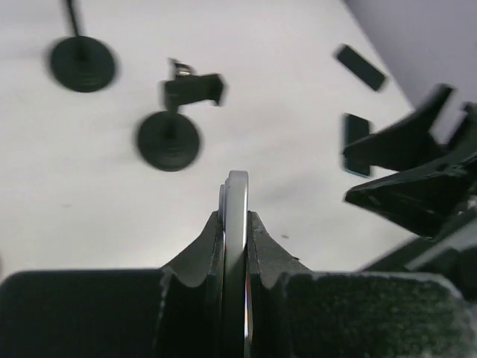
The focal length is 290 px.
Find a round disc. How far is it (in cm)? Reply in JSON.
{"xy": [88, 72], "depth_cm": 48.4}
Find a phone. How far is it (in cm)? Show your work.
Pixel: (353, 61)
Opposite edges: (339, 49), (381, 84)
Size in pixels = √((381 - 339)² + (84 - 49)²) = 55 px
True size ≈ 13.8 cm
Depth = focal length · true size / size in pixels = 290 · 13.8 / 55 = 72.8 cm
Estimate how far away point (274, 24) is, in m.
0.694
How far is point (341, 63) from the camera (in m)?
0.714
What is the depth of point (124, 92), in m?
0.508
